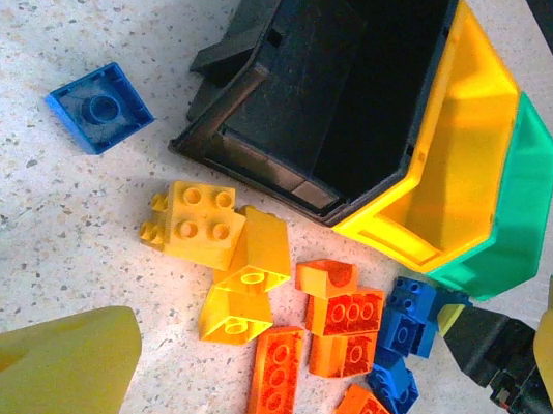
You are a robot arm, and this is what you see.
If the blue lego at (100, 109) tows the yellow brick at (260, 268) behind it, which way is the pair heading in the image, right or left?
Left
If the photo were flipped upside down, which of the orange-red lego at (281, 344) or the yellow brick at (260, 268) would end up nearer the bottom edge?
The yellow brick
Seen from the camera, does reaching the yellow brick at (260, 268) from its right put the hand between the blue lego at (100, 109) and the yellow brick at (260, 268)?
No
